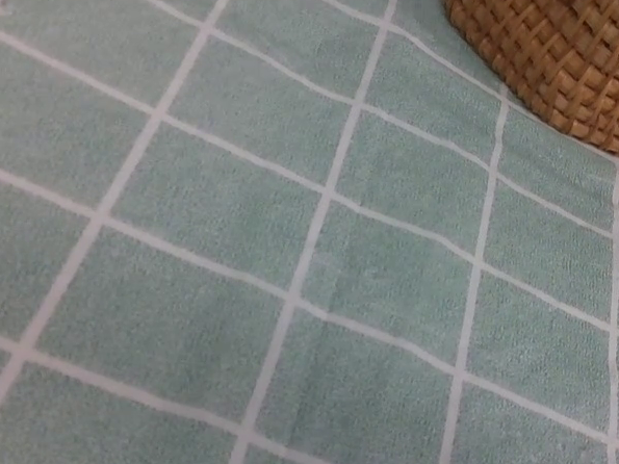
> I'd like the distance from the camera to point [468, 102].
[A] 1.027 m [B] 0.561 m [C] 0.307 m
C
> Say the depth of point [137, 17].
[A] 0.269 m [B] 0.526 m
A
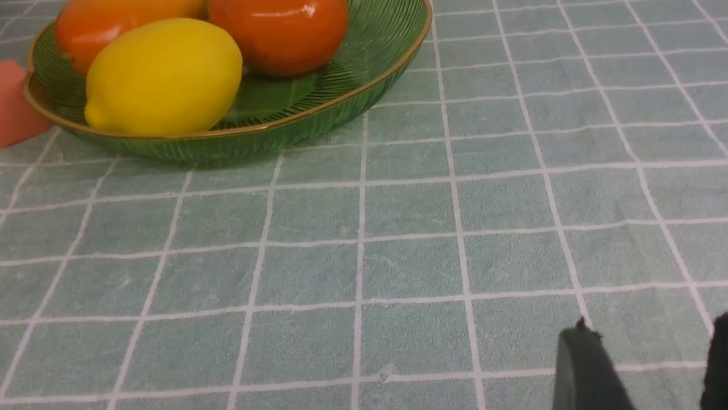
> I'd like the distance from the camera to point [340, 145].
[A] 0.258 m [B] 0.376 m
B
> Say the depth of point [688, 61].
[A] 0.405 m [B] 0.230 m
A
